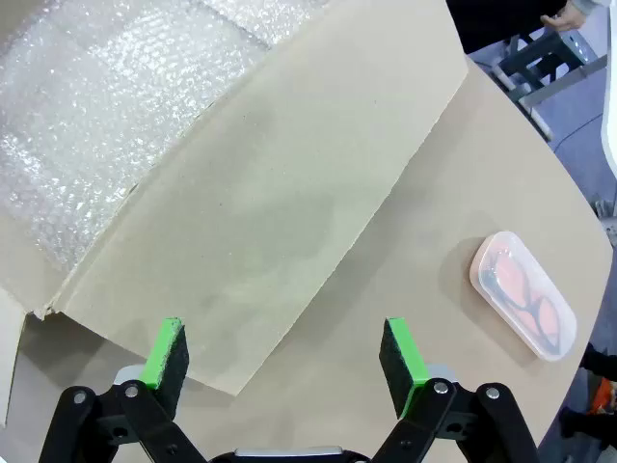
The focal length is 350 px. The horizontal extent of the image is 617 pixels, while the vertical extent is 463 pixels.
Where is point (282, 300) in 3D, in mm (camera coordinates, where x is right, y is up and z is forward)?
(-16, -38, 211)

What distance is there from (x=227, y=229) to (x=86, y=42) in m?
0.222

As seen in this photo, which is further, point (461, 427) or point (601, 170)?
point (601, 170)

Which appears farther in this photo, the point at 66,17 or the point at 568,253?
the point at 568,253

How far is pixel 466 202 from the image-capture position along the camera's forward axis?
0.957 feet

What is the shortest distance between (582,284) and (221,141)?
43.2 centimetres

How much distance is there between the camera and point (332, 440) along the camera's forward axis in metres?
0.242

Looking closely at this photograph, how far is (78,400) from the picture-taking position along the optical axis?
0.250 feet

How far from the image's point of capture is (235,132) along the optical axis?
0.153 m

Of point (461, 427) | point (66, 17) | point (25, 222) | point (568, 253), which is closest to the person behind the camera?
point (461, 427)

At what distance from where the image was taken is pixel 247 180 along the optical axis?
16.7 cm

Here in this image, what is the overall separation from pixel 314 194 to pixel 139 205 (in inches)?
3.93

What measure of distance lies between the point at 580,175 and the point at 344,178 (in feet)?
7.158

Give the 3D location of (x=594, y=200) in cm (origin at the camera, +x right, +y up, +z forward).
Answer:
(179.4, 24.1, 165.3)

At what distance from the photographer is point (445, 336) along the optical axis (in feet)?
0.898

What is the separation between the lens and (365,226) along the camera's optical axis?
24.2 centimetres

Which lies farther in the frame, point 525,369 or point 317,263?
point 525,369

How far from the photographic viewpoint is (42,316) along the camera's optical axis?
0.381 feet

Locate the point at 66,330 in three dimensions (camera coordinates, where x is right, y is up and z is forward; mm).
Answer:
(-174, -66, 201)

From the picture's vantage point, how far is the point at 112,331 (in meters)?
0.140

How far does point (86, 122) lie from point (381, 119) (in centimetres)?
21.4

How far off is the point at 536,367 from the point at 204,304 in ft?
1.123

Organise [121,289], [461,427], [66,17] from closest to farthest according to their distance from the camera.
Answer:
[461,427]
[121,289]
[66,17]
